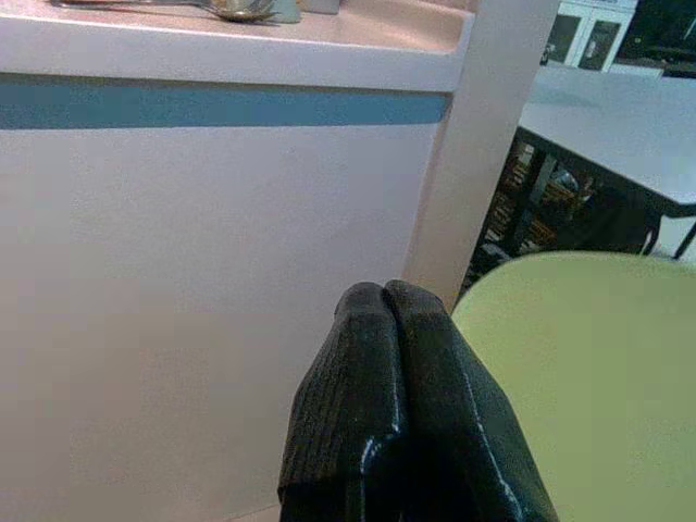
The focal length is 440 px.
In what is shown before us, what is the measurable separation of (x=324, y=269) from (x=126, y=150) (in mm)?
248

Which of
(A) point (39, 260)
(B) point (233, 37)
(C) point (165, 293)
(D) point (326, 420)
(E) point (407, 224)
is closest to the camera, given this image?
(D) point (326, 420)

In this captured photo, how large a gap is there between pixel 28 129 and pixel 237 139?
157 mm

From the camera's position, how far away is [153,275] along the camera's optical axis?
1.482 ft

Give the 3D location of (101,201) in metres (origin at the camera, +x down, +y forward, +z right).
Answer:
(-0.054, 0.388, -0.220)

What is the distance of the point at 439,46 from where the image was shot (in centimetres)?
43.6

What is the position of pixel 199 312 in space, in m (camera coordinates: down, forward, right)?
(0.056, 0.501, -0.173)

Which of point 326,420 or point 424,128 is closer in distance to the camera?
point 326,420

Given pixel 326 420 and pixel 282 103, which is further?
pixel 282 103

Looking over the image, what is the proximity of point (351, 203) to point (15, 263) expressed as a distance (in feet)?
1.050

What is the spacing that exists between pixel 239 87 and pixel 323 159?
0.350 feet

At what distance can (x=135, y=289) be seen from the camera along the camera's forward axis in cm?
45.3

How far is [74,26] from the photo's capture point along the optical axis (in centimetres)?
29.8

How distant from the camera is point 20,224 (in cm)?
37.3

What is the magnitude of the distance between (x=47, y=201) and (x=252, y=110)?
0.618 feet

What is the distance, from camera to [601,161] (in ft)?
1.695

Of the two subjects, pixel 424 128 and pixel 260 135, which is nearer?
pixel 260 135

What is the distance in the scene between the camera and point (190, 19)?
385mm

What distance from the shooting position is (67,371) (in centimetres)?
47.9

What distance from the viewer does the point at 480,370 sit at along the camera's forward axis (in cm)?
6.9

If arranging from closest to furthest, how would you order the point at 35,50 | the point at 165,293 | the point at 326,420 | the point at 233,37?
1. the point at 326,420
2. the point at 35,50
3. the point at 233,37
4. the point at 165,293

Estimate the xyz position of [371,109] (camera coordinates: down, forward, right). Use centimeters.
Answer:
(-15.0, 43.4, 1.8)

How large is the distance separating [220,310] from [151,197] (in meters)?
0.160
